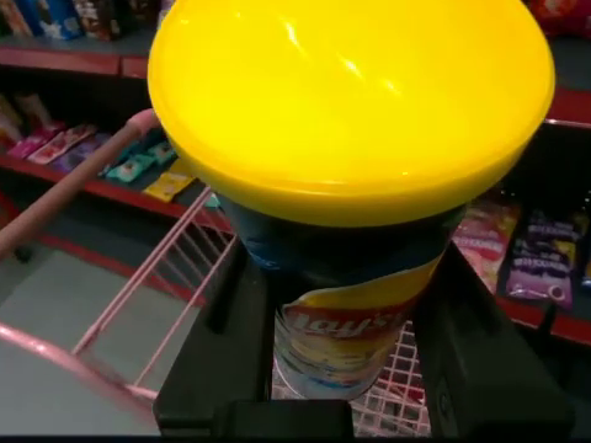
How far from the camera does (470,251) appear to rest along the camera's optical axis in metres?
0.79

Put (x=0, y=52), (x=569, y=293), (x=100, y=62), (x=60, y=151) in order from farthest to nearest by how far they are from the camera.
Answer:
(x=60, y=151), (x=0, y=52), (x=100, y=62), (x=569, y=293)

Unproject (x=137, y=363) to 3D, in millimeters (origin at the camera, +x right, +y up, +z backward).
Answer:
(-536, -485, -1363)

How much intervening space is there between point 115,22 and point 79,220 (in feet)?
3.77

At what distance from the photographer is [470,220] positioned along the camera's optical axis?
828 millimetres

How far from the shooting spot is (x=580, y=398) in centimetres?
94.1

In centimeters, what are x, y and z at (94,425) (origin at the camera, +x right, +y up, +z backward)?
(-61.2, -62.2, -121.9)

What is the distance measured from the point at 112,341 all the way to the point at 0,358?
0.41m

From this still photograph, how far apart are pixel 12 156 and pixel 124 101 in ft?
1.55

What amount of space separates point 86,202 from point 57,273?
1.175ft

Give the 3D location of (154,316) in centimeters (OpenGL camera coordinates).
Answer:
(-52.5, -35.9, -150.5)

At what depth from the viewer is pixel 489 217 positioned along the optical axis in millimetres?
835

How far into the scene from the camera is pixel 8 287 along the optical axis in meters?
1.73

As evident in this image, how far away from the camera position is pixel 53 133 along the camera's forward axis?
151.6 cm

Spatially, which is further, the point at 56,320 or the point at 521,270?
the point at 56,320

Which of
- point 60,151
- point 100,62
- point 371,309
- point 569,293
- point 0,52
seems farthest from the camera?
point 60,151

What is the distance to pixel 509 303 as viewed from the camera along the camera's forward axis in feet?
2.38

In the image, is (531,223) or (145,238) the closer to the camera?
(531,223)

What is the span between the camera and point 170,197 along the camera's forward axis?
3.688 ft

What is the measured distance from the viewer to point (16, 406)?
4.341 ft

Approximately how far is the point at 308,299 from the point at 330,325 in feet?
0.04

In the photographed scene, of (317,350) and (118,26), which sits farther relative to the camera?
(118,26)

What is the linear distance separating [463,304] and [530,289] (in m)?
0.76
